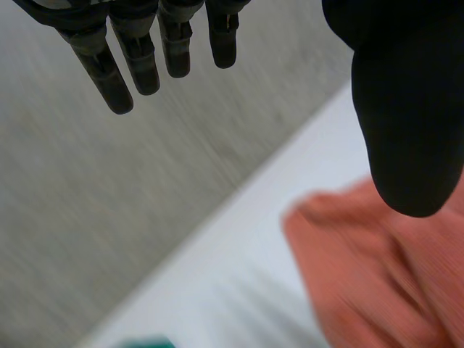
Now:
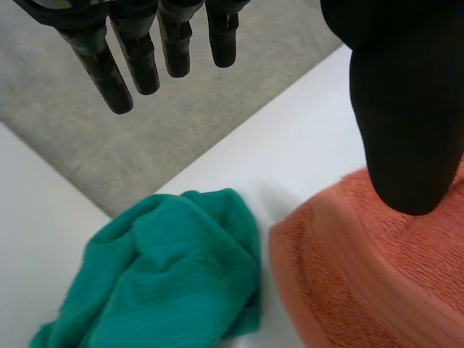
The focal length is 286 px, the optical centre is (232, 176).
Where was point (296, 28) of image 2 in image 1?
[200, 161]
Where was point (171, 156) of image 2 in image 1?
[94, 281]
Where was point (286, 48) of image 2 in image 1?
[193, 176]
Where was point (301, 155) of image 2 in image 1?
[208, 278]
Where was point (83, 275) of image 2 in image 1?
out of view
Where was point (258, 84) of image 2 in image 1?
[172, 206]
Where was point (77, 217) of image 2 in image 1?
out of view
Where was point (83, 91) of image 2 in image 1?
[1, 235]
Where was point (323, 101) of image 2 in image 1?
[224, 224]
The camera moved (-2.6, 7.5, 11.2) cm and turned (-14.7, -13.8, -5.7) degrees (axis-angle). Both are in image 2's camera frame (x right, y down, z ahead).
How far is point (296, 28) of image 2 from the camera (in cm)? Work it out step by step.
Match in image 1: (200, 161)
Lens distortion: small
Corrected for the turn = (200, 161) rotated by (14.7, 13.8, 5.7) degrees = (275, 85)
Shift in y = 85 - 28 = 57 px
Pixels from centre = 85 - 176 = -91 px
Depth = (focal length × move down - pixels from centre × move ahead) / shift = (286 × 7.5 - (-91) × 11.2) / 57 = (2145 - (-1019.2)) / 57 = 3164.2 / 57 = 55.5 cm
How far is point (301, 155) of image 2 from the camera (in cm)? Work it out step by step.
Match in image 1: (208, 278)
Lens distortion: small
Corrected for the turn = (208, 278) rotated by (14.7, 13.8, 5.7) degrees = (271, 201)
Shift in y = 201 - 155 = 46 px
Pixels from centre = 201 - 176 = 25 px
Depth = (focal length × move down - pixels from centre × move ahead) / shift = (286 × 7.5 - 25 × 11.2) / 46 = (2145 - 280) / 46 = 1865 / 46 = 40.5 cm
